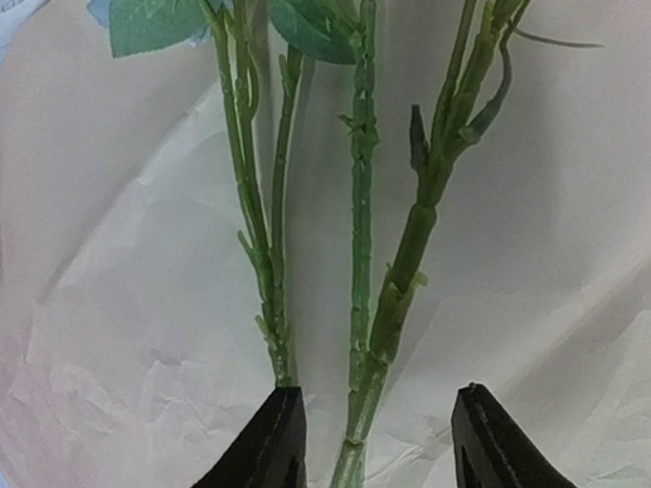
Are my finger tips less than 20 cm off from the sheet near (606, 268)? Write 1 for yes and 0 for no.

1

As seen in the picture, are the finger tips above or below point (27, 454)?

above

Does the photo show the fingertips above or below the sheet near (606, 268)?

below

